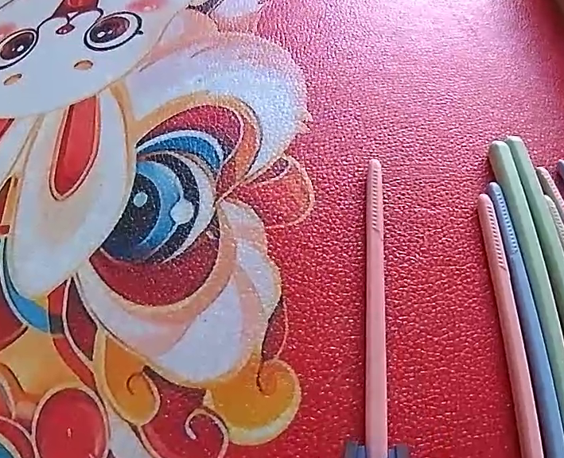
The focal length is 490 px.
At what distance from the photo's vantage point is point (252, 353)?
13.3 cm

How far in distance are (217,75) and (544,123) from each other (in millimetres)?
135

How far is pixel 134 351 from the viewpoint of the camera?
133 mm

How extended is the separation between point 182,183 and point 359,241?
2.41 inches

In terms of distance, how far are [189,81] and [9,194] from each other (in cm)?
8.0

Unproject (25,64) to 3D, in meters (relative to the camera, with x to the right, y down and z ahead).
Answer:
(-0.120, -0.081, 0.197)

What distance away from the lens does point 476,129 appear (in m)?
0.18

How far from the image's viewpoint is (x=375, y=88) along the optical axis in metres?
0.19

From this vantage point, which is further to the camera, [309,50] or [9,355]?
[309,50]

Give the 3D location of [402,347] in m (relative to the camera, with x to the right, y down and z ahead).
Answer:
(0.034, 0.034, 0.135)

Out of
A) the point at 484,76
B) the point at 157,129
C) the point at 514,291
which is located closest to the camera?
the point at 514,291

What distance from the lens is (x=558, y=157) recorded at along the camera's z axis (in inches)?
6.92

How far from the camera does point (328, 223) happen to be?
0.508 ft

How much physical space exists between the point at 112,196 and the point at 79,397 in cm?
6.6

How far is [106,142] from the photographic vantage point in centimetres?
17.1

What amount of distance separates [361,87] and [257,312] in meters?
0.10

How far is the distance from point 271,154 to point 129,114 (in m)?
0.06

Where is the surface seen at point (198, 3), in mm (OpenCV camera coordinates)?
(-43, -108, 214)

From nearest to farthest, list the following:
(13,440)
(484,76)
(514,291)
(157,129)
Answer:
1. (13,440)
2. (514,291)
3. (157,129)
4. (484,76)

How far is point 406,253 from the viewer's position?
15.0cm

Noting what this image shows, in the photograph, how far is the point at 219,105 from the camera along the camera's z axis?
180mm

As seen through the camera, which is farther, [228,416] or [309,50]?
[309,50]
